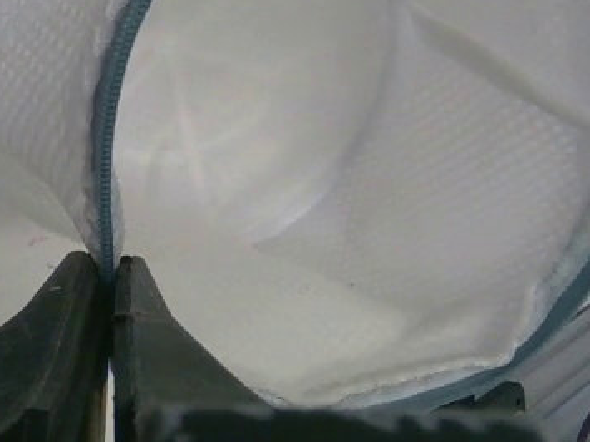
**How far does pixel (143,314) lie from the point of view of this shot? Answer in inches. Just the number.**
4.1

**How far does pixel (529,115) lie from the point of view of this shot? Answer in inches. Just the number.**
8.2

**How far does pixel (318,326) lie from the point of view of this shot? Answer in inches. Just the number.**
8.5

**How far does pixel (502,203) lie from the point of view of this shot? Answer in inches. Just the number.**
8.5

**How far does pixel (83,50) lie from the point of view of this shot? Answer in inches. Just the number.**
4.6

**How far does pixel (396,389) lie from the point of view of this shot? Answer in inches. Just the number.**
8.4

